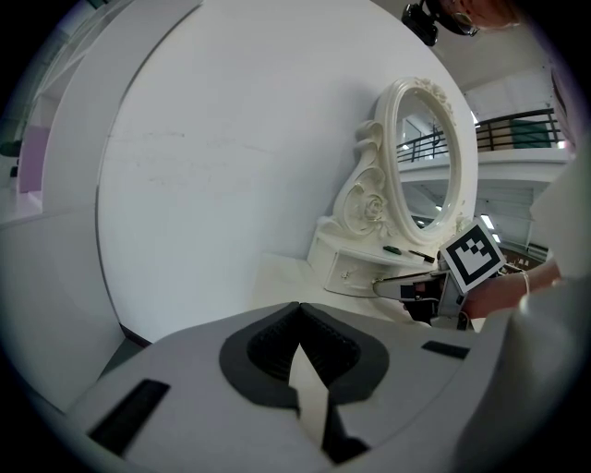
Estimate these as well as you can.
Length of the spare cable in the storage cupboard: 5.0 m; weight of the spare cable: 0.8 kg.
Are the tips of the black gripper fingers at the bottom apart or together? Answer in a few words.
Together, so it's closed
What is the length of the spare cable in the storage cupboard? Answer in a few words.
5.0 m
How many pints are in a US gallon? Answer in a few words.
8 pints
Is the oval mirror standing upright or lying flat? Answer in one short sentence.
The oval mirror is standing upright.
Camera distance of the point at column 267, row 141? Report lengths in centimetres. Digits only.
31.1
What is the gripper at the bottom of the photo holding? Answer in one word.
Nothing
